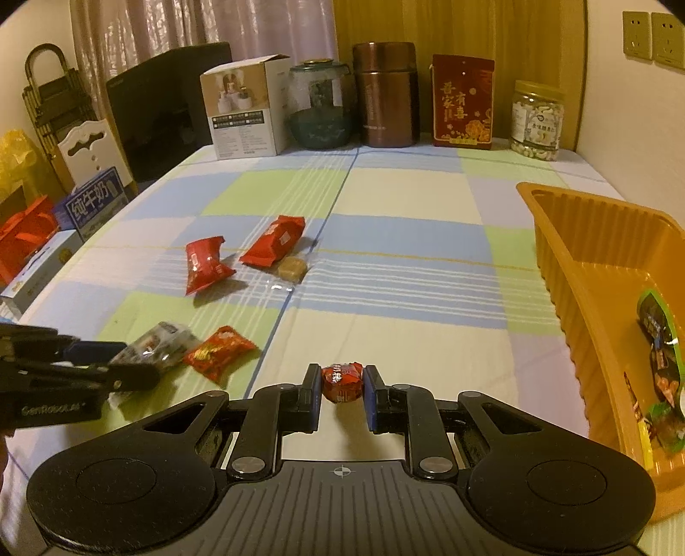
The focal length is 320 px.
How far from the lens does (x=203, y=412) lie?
0.249 feet

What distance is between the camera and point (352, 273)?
270mm

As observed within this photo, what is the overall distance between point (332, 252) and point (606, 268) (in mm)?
279

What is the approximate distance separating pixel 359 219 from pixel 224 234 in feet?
0.499

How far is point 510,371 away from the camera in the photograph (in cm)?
18.3

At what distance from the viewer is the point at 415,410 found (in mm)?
79

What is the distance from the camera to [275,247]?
0.924 ft

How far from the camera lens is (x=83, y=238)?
65.6cm

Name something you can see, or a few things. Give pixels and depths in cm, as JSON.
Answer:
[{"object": "small red candy", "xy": [340, 381], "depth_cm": 12.7}, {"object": "orange tray", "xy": [552, 240], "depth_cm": 17.4}, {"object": "table", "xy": [407, 213], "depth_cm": 33.7}]

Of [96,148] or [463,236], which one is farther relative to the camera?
[96,148]

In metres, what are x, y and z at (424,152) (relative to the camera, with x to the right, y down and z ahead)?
(0.139, -0.239, 0.479)

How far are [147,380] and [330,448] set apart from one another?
12.6 cm

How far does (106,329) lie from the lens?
24.5 centimetres

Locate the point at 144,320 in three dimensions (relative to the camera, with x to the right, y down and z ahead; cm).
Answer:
(-17.7, 2.2, 25.1)

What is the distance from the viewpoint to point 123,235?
1.246 feet

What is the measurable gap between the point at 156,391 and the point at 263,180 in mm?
348

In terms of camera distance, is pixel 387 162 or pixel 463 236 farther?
pixel 387 162

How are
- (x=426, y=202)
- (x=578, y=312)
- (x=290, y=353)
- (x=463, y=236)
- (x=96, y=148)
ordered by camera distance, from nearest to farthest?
(x=578, y=312) → (x=290, y=353) → (x=463, y=236) → (x=426, y=202) → (x=96, y=148)
